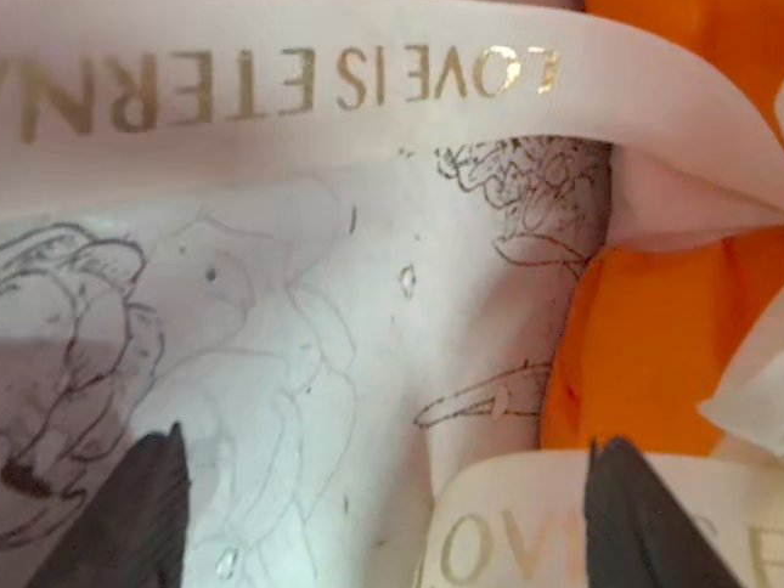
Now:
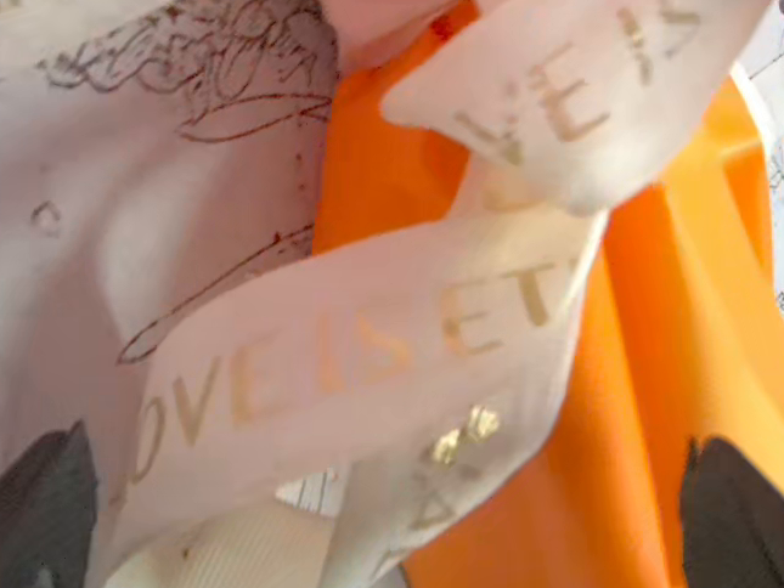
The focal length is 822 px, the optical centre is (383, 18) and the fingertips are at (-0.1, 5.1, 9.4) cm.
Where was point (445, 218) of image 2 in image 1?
[726, 452]
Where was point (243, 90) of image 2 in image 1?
[537, 227]
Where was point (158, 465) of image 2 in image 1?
[485, 582]
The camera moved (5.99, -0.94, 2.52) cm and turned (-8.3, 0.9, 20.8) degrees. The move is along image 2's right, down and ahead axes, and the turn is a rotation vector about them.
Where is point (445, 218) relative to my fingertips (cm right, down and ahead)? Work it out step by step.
Match in image 1: (726, 452)
Lens distortion: small
Without the rotation = (726, 452) rotated by (8.3, -0.9, -20.8) degrees = (797, 174)
Disparity in x = 797 - 445 = 352 px
Pixels from centre = 797 - 383 = 414 px
Depth = (focal length × move right - pixels from centre × move ahead) / disparity = (822 × 5.99 - 414 × 2.52) / 352 = (4923.78 - 1043.28) / 352 = 3880.5 / 352 = 11.0 cm
Right of the camera ≈ 0.8 cm
Down from the camera ≈ 2.5 cm
Offset = (right, down, depth) - fingertips = (0.8, 2.5, 11.0) - (-0.1, 5.1, 9.4) = (0.9, -2.6, 1.6) cm
Between the fingers? no
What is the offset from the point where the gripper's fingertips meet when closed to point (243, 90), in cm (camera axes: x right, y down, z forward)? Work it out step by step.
Match in image 1: (537, 227)
Lens distortion: small
Without the rotation = (537, 227) rotated by (8.3, -0.9, -20.8) degrees = (562, 42)
Disparity in x = 562 - 243 = 319 px
Pixels from centre = 562 - 383 = 179 px
Depth = (focal length × move right - pixels from centre × move ahead) / disparity = (822 × 5.99 - 179 × 2.52) / 319 = (4923.78 - 451.08) / 319 = 4472.7 / 319 = 14.0 cm
Right of the camera = (x - centre x) × depth / focal length = (243 - 383) × 14.0 / 822 = -2.4 cm
Down from the camera = (y - centre y) × depth / focal length = (90 - 18) × 14.0 / 822 = 1.2 cm
Offset = (right, down, depth) - fingertips = (-2.4, 1.2, 14.0) - (-0.1, 5.1, 9.4) = (-2.3, -3.9, 4.6) cm
Between the fingers? no
